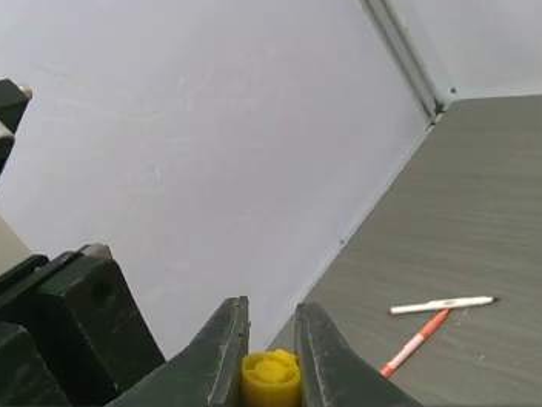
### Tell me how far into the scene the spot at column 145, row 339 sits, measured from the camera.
0.178 metres

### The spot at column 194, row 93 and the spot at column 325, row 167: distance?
0.242 metres

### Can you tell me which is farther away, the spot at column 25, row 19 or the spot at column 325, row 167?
The spot at column 325, row 167

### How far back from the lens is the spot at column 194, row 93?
0.790 metres

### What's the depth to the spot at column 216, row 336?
0.114 metres

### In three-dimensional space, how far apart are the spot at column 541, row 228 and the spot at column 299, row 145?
0.358 metres

